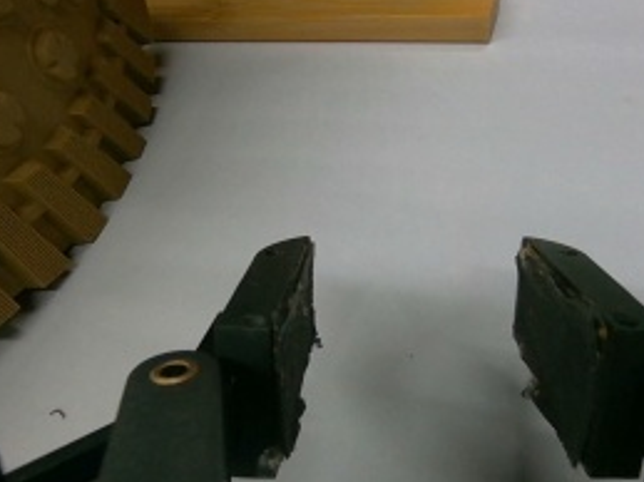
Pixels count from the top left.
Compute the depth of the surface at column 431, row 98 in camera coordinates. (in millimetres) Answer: approximately 171 millimetres
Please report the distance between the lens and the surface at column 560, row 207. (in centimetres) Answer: approximately 13.4 centimetres
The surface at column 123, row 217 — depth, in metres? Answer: approximately 0.175 metres
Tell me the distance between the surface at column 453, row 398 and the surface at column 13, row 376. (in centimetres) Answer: approximately 11.4 centimetres
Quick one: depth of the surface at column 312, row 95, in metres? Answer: approximately 0.187 metres
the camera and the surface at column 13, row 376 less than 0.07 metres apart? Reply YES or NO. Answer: NO
